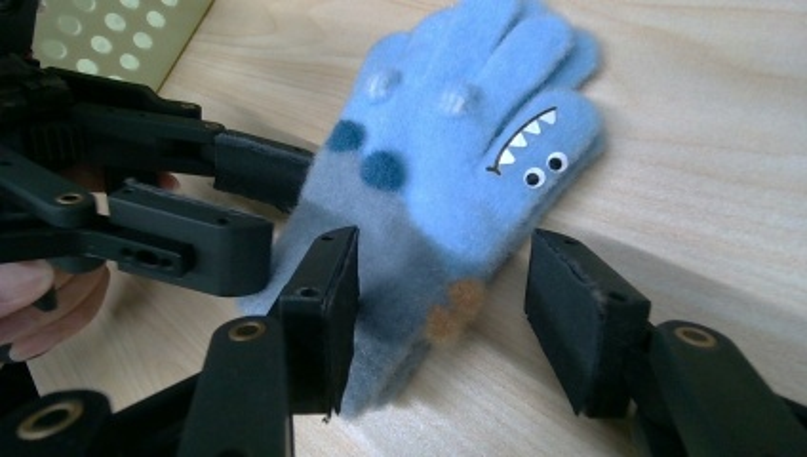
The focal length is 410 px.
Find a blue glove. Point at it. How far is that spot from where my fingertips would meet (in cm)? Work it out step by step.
Where the fingertips would meet: at (435, 260), depth ≈ 11.2 cm
Blue glove: at (463, 139), depth ≈ 12.4 cm
Ahead = object depth - fingertip depth = 12.4 - 11.2 = 1.2 cm
Right of the fingertips ≈ 0.9 cm
Down from the fingertips ≈ -3.5 cm
Distance = √(ahead² + right² + down²) = √(1.2² + 0.9² + (-3.5)²) = 3.8 cm
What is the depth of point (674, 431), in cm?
6.1
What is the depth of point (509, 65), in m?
0.12
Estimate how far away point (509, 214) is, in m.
0.11
